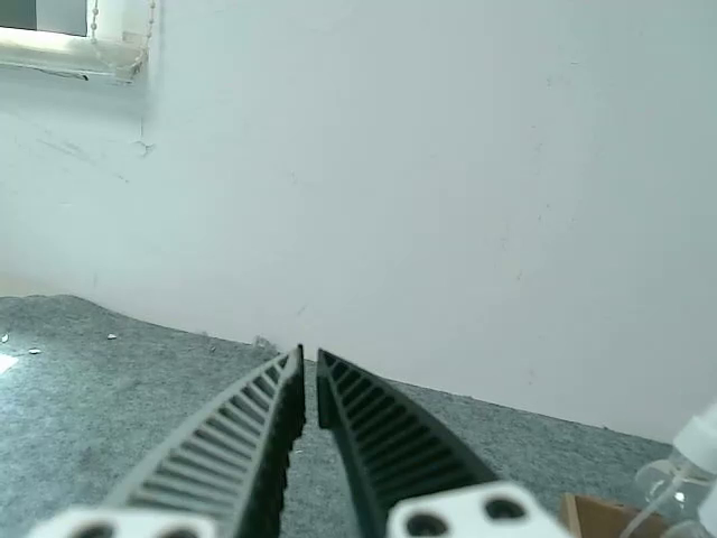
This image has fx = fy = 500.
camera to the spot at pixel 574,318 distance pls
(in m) 0.455 meters
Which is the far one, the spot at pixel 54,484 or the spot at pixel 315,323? The spot at pixel 315,323
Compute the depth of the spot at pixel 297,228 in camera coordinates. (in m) 0.489 meters
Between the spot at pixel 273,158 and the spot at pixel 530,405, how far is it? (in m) 0.338 meters
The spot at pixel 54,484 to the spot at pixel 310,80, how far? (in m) 0.363 meters
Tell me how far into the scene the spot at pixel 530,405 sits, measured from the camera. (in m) 0.484 meters
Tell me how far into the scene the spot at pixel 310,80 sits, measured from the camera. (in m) 0.451 meters
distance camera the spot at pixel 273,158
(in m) 0.476 meters
